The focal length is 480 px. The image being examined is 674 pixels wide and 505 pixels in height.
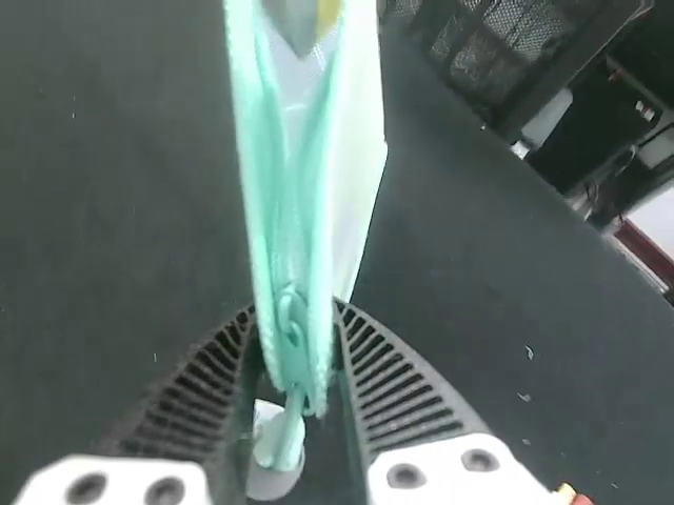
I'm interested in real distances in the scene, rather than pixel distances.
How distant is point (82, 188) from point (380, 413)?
0.264m

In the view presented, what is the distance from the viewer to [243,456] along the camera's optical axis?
3.72 inches

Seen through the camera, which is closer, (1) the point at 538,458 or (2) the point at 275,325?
(2) the point at 275,325

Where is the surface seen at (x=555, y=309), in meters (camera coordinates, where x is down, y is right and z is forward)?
(0.049, 0.175, 0.375)

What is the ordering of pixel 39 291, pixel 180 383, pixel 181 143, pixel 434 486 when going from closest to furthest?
pixel 434 486 → pixel 180 383 → pixel 39 291 → pixel 181 143

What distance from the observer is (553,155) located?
1580 mm

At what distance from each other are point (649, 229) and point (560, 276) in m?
1.445

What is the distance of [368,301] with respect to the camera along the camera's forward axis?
31.9 cm

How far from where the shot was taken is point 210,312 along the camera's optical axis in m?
0.278

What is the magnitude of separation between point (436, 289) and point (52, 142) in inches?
10.69

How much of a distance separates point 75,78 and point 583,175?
1.564 meters

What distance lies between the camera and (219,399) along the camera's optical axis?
0.093 m

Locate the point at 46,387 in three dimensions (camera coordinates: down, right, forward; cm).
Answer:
(6.9, -13.9, 23.3)

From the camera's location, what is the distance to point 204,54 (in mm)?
384

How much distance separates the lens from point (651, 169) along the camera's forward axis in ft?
5.264

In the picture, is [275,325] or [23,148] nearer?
[275,325]

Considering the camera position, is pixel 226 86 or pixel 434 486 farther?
pixel 226 86

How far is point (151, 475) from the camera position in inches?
2.94

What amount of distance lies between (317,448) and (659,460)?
0.255 metres

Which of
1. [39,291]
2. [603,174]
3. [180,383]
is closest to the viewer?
[180,383]

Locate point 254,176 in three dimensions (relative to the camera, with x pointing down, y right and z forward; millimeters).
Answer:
(-17, -19, 117)

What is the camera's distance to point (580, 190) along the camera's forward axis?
1648mm

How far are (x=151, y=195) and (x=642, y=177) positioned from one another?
176.2 cm
